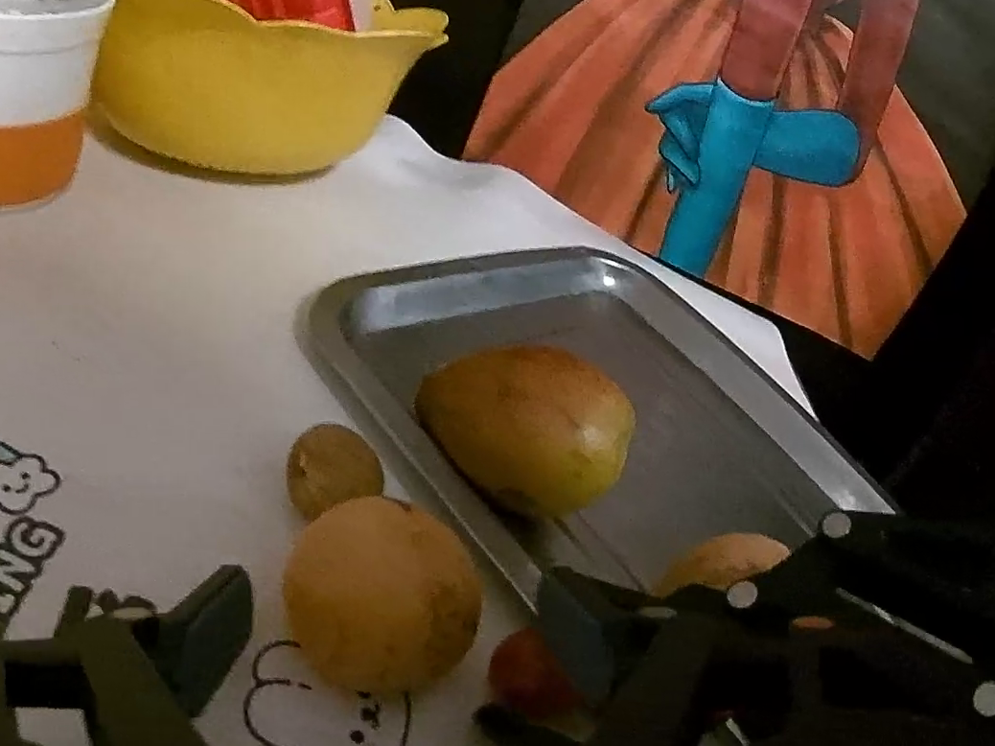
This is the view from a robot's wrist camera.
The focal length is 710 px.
the round fruit @ (381, 589) is the destination; in depth from the camera, the yellow bowl @ (199, 82) goes closer
Left/right direction to push the shallow steel tray @ (727, 451) to the yellow bowl @ (199, 82): left.
The tan gourd-shaped fruit @ (535, 424), as compared with the yellow bowl @ (199, 82), is found further to the right in the image.
The tan gourd-shaped fruit @ (535, 424), compared to the round fruit @ (381, 589), appears on the right side in the image.
In image terms, the vertical direction the round fruit @ (381, 589) must move to reach the shallow steel tray @ (727, 451) is up.
the location of the shallow steel tray @ (727, 451) relative to the small red tomato-like fruit @ (530, 680), in camera left/right, up/down, forward/back: 11.2 centimeters to the right, 4.6 centimeters up and 12.7 centimeters forward
